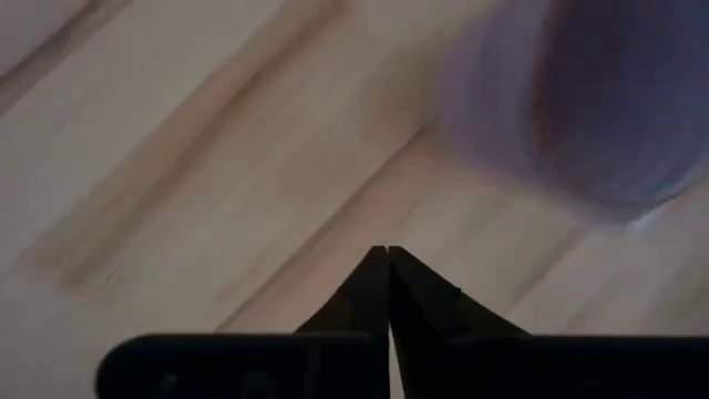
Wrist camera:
left/right shift for the cup at <599, 100>: 14.3cm to the right
wrist cam up-down from the gripper's centerline to the cup at <599, 100>: 4.0cm up
the cup at <599, 100> z-depth: 22.5cm
